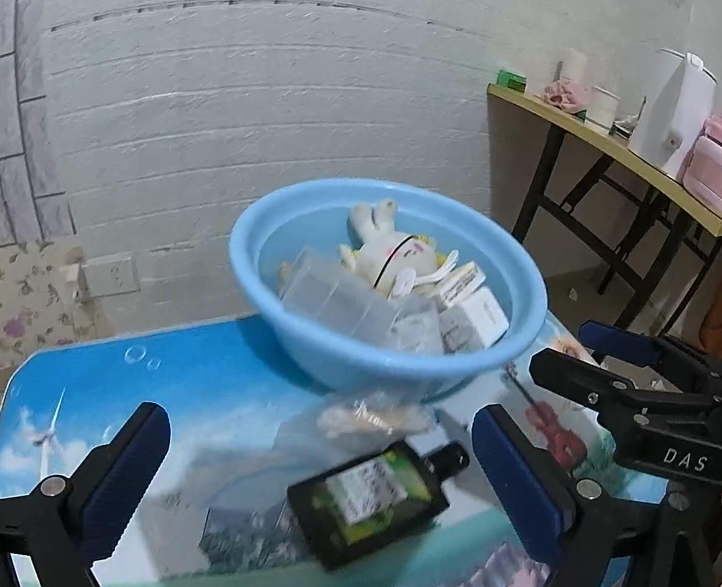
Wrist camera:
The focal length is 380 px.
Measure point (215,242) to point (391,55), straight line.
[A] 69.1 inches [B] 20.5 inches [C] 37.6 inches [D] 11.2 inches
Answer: [B]
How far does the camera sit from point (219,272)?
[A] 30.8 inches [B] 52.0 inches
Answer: [A]
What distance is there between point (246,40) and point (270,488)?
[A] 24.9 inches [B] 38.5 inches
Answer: [A]
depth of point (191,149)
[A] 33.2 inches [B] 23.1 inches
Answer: [B]
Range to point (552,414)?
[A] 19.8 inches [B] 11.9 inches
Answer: [B]
